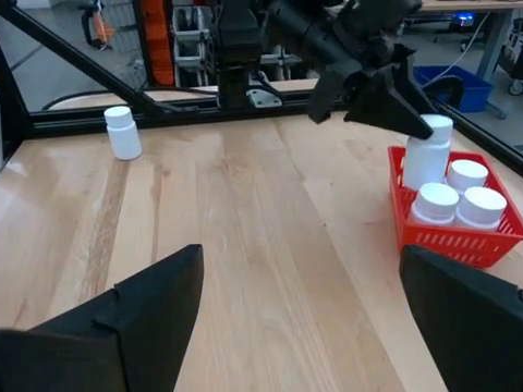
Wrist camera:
Question: If the fingertips moved straight toward the small white cylinder at (433, 207) and could travel 10 centimetres, would they reach it? Answer yes or no.
Answer: no

Question: The bottle at (428, 151) remains still. In the picture, must the basket at (474, 246) travel down or up to get to it?
Answer: up

Question: which way from the jaws is the cap at (484, 203) in the image, right or left?
Answer: right

Question: In this image, should the gripper shift left or right to widen the gap between itself and the basket at (474, 246)?
Answer: left

